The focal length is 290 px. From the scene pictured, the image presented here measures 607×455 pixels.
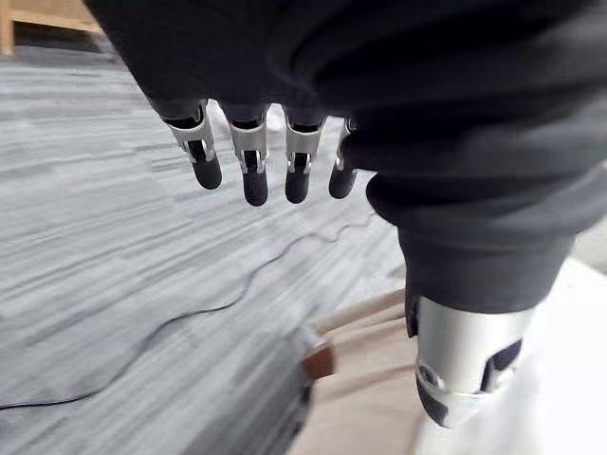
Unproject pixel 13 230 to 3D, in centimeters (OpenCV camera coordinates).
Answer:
(-62.9, -1.2, 60.2)

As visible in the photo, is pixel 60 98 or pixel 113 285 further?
pixel 60 98

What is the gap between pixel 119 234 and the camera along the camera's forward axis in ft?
2.381

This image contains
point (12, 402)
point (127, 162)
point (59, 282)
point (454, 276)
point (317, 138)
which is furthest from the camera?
point (127, 162)

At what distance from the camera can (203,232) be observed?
2.832ft

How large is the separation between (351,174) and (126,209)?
80.2 centimetres

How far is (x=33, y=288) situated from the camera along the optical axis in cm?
56.5

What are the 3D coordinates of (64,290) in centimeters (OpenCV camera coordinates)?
(-51.0, 11.2, 59.2)

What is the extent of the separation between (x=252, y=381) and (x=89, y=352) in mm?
350

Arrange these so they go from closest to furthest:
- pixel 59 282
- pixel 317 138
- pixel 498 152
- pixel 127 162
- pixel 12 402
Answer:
pixel 498 152 < pixel 317 138 < pixel 12 402 < pixel 59 282 < pixel 127 162

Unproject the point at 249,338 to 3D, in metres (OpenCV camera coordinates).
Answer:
(-0.163, 0.273, 0.764)

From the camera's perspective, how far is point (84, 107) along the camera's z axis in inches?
35.51

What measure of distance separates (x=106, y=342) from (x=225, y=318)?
10.05 inches

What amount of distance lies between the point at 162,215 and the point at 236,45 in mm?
858

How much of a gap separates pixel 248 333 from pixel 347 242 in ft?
2.086

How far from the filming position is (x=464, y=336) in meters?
0.074

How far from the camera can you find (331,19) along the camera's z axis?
0.156 ft

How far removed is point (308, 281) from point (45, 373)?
2.238 ft

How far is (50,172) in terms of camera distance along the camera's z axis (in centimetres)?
74.3

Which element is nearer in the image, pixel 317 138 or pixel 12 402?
pixel 317 138

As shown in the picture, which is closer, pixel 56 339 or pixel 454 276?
pixel 454 276

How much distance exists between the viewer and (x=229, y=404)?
2.130ft

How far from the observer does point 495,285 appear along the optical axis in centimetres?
6.1
